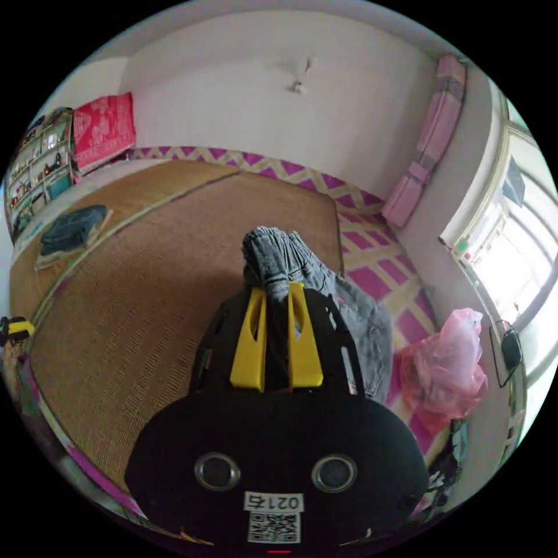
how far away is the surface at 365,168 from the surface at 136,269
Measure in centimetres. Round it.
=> 221cm
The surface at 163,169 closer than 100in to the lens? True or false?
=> true
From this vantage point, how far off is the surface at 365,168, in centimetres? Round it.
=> 147cm
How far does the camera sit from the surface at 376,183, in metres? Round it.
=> 1.54m
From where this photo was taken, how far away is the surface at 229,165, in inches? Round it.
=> 66in
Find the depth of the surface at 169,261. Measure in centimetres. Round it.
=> 59cm
